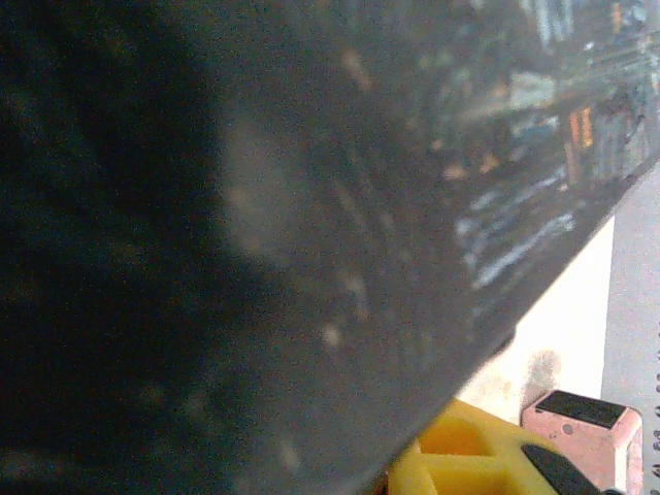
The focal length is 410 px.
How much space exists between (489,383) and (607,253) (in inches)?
11.80

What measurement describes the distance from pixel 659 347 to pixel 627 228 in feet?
0.478

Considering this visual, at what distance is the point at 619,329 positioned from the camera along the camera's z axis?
0.480 metres

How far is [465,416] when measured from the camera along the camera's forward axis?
0.069 meters

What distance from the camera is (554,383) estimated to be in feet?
1.014

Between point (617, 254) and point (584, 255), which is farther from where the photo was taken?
point (617, 254)

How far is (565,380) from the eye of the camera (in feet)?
1.078

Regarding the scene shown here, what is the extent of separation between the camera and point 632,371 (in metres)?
0.460

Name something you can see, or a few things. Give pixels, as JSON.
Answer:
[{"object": "tin box", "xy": [258, 227]}]

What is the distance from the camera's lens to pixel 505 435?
6.3 centimetres

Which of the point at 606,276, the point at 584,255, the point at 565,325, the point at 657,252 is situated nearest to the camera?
the point at 565,325

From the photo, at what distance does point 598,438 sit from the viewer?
0.228 m

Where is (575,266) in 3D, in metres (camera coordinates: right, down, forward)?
(0.216, 0.013, 0.344)

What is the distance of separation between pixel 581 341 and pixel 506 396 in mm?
166

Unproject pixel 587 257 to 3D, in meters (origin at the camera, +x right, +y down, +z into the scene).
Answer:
(0.245, 0.006, 0.372)

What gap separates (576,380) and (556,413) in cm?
13.0

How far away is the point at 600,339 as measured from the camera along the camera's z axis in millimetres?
409

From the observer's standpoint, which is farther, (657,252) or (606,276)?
(657,252)
